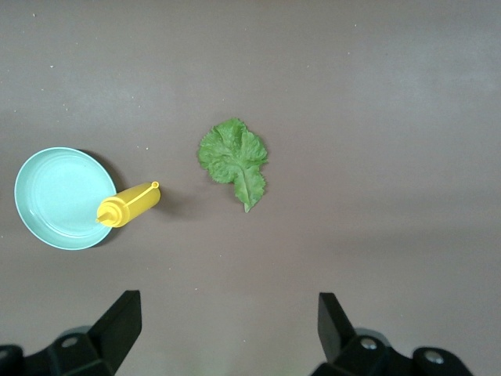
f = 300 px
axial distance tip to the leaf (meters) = 0.395
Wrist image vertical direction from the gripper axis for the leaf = up
